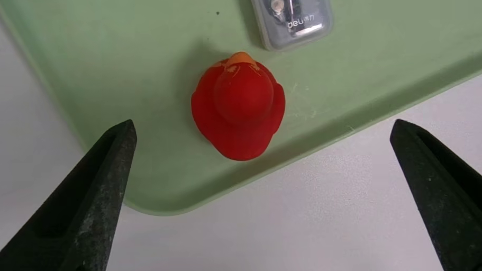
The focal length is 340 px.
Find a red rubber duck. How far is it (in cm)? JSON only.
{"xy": [239, 105], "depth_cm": 14.6}
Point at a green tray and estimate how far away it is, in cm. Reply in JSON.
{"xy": [109, 46], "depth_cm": 16.9}
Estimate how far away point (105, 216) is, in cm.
9.1
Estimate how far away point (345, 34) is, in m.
0.186
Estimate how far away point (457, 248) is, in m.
0.084
